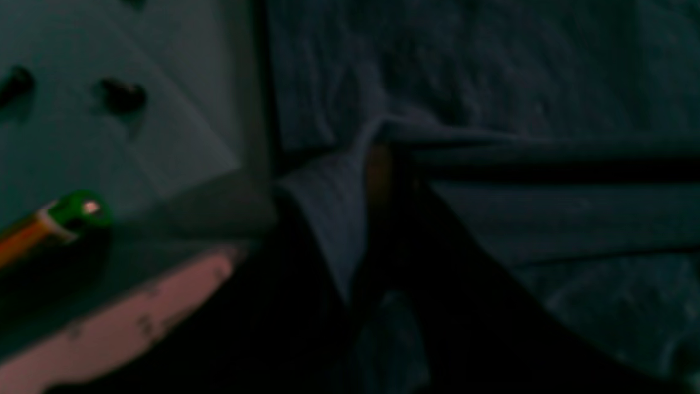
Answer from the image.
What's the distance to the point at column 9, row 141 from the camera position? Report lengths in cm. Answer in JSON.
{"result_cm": 12.8}

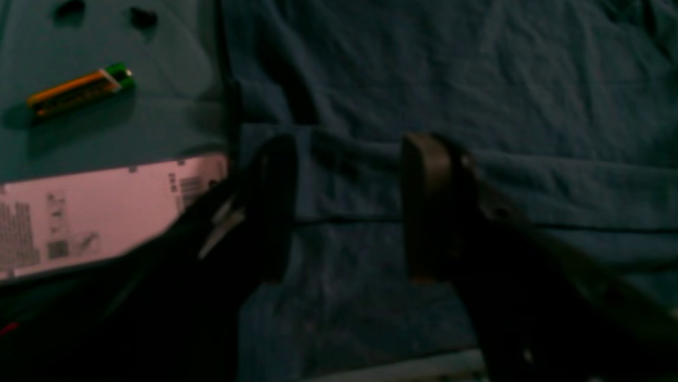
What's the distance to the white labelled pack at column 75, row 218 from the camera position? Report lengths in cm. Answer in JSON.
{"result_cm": 17.2}

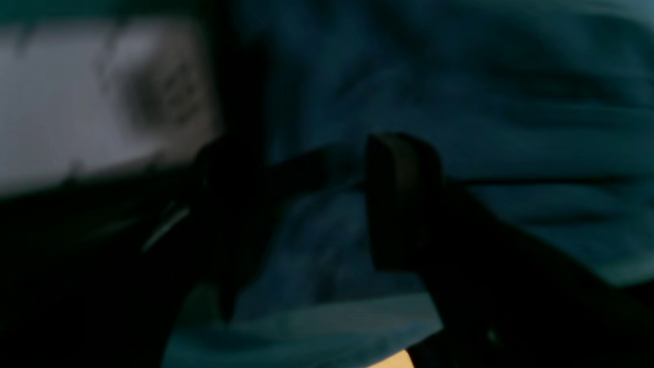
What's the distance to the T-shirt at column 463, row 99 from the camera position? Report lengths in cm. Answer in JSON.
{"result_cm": 16.6}

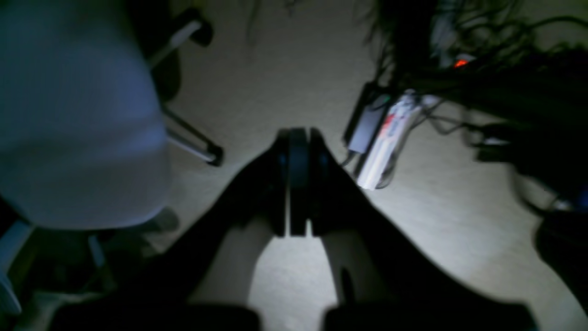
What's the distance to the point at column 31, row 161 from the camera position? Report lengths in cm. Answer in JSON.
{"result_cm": 36.6}

